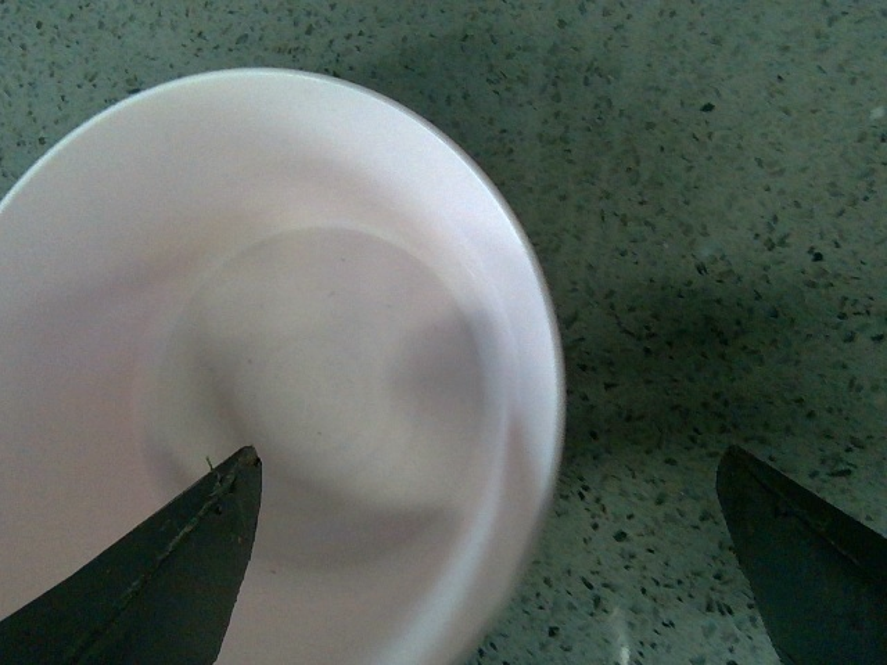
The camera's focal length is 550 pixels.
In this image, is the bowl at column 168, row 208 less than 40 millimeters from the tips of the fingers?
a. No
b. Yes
a
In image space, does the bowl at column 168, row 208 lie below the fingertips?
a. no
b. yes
a
